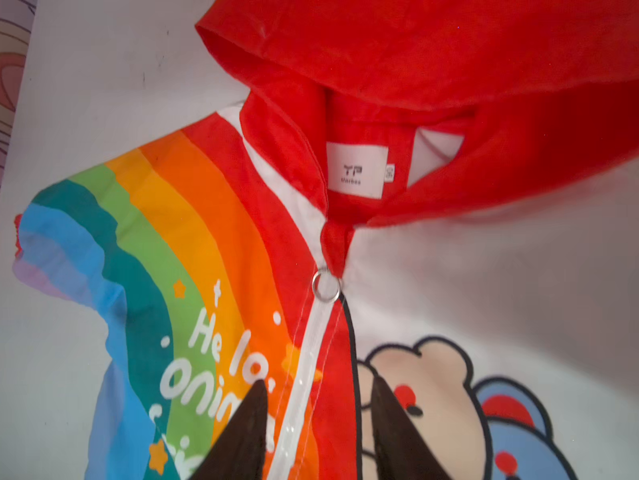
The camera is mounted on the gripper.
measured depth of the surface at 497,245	5.8in
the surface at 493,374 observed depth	5.6in
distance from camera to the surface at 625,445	4.7in
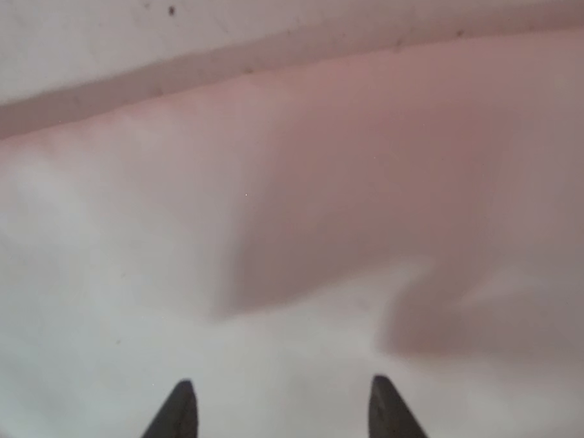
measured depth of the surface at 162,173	4.4in
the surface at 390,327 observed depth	4.3in
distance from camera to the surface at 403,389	4.4in
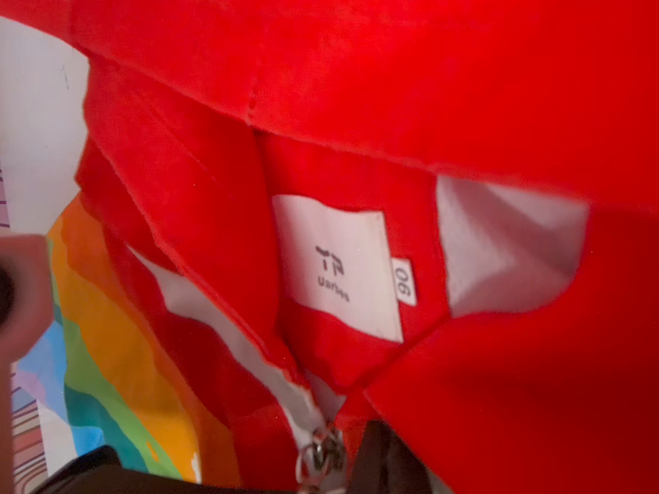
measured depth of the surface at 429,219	3.1in
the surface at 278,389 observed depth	5.2in
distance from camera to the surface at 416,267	3.4in
